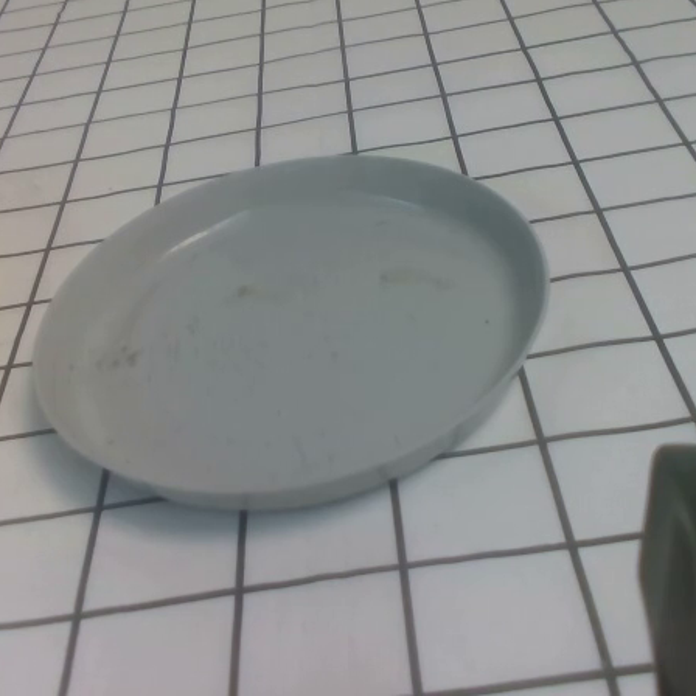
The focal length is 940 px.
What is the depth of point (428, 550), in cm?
27.7
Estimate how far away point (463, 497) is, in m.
0.290
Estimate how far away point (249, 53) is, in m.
0.565
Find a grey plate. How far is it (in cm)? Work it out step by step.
Pixel: (294, 331)
Endpoints: (36, 388), (545, 282)
Apparent span = √((545 - 36)² + (388 - 282)²) = 520 px
Physical span ≈ 18.6 cm
Depth = focal length · physical span / apparent span = 940 · 18.6 / 520 = 33.6 cm
